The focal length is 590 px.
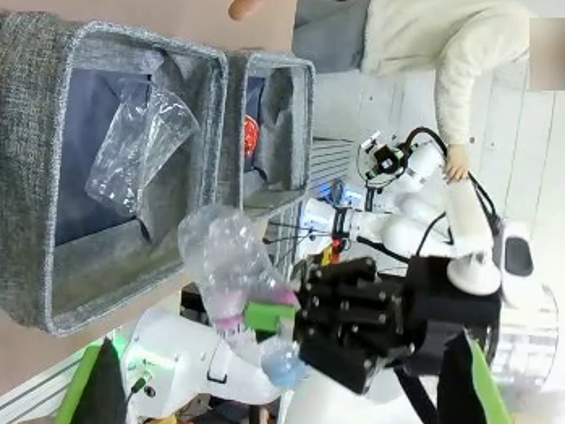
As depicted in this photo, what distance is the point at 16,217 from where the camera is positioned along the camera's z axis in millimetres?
359

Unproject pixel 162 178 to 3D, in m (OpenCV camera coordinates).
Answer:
(-0.129, -0.036, 0.622)

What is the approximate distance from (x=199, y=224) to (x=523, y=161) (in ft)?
10.852

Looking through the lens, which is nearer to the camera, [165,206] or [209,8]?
[165,206]

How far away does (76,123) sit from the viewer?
0.482m

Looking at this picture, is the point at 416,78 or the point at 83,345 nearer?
the point at 83,345

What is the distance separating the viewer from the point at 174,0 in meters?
0.614

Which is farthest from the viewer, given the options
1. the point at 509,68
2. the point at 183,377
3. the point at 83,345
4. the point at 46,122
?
the point at 509,68

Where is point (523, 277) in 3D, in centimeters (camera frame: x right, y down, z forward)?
(17.8, 4.9, 40.8)

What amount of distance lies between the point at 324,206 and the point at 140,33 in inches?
69.89

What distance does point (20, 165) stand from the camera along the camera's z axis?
13.83 inches

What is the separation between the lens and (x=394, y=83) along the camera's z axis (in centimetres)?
348.6

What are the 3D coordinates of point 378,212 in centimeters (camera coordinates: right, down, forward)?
(35.1, 0.4, 213.3)

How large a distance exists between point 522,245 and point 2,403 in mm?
615

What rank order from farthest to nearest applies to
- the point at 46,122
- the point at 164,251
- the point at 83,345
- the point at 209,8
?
the point at 209,8, the point at 164,251, the point at 83,345, the point at 46,122

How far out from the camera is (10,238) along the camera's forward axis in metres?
0.365

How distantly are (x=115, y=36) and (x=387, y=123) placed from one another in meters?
3.254

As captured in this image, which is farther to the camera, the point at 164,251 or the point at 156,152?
the point at 164,251

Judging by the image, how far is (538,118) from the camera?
3.268m

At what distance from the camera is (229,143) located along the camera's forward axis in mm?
691

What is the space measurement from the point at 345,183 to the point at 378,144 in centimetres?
72.7

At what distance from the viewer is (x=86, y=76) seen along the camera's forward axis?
478 millimetres

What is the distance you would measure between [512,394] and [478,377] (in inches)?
13.51
